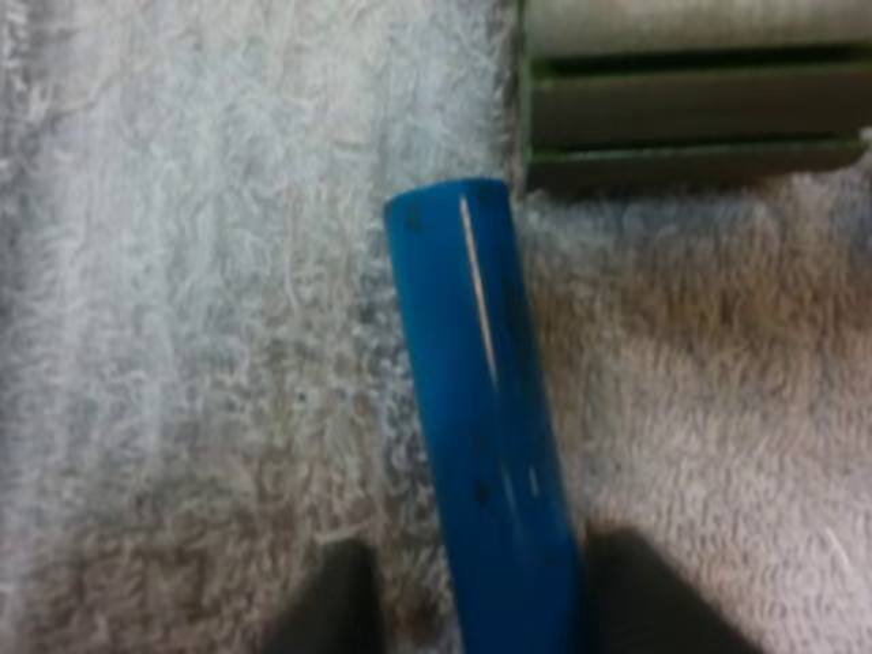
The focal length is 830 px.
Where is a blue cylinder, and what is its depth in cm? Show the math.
Location: (483, 405)
Opposite edges: (426, 434), (546, 411)
Size in the image = √((546 − 426)² + (434 − 411)²) = 122 px
Real size ≈ 1.7 cm
Depth = focal length × real size ÷ size in the image = 830 × 1.7 ÷ 122 = 11.6 cm
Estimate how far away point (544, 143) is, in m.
0.101
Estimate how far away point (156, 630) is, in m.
0.125
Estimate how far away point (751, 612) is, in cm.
12.0
